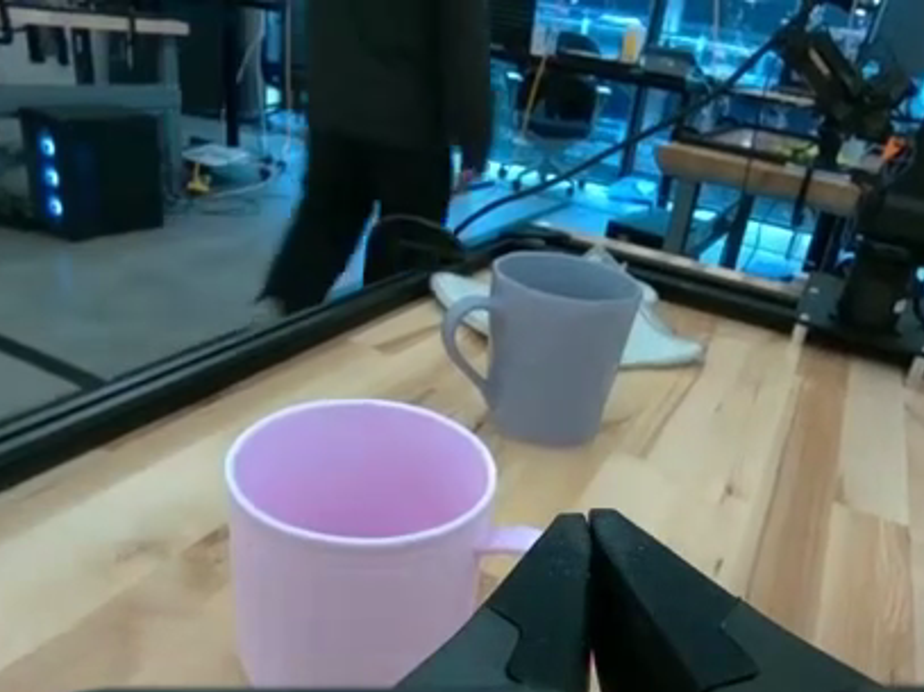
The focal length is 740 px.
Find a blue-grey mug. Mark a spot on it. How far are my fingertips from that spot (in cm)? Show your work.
Where the fingertips would meet: at (584, 544), depth: about 11.0 cm
Blue-grey mug: at (555, 341), depth: about 40.7 cm
Forward = object depth - fingertip depth = 40.7 - 11.0 = 29.7 cm
Right of the fingertips: about 1.1 cm
Down from the fingertips: about -6.0 cm
Total distance = sqrt(forward^2 + right^2 + down^2) = sqrt(29.7^2 + 1.1^2 + (-6.0)^2) = 30.3 cm
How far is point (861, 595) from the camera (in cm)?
36.4
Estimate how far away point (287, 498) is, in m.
0.259
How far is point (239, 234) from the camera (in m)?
3.260
